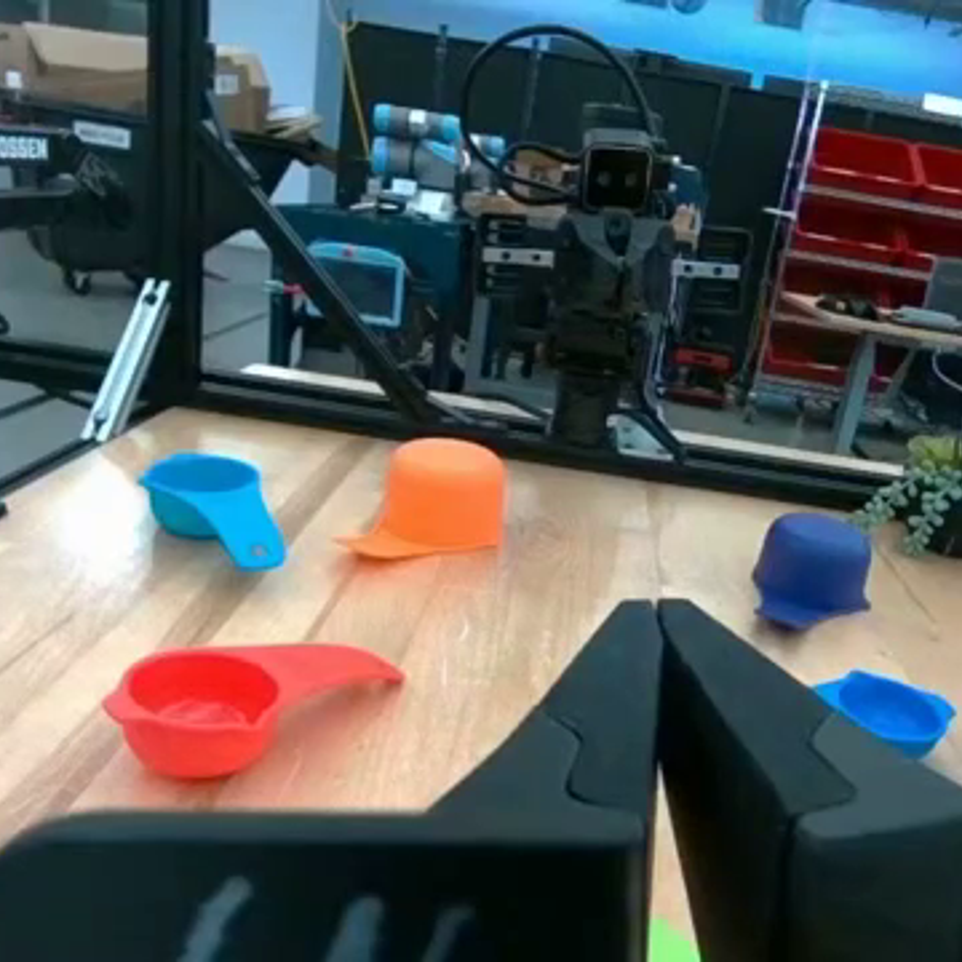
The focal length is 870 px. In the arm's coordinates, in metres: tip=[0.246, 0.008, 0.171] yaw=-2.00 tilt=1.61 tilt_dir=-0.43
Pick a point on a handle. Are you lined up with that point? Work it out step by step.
Handle: at (308, 669)
Spot straight below the gripper: below the picture
Gap right in the picture ≈ -0.099 m
Gap up in the picture ≈ 0.228 m
Picture right, in the arm's axes = (cos(yaw), sin(yaw)) = (cos(-2.00), sin(-2.00)) = (-0.416, -0.909)
Picture up, in the arm's axes = (-sin(yaw), cos(yaw)) = (0.909, -0.416)
Move = gap right × picture right + gap up × picture up = -0.099 × (-0.416, -0.909) + 0.228 × (0.909, -0.416) = (0.248, -0.005) m
Target = tip + move = (0.246, 0.008) + (0.248, -0.005) = (0.494, 0.003) m
Length of the move = √(0.248² + (-0.005)²) = 0.248 m
Lined up (within 0.02 m)? 0.248 ≥ 0.02, so no
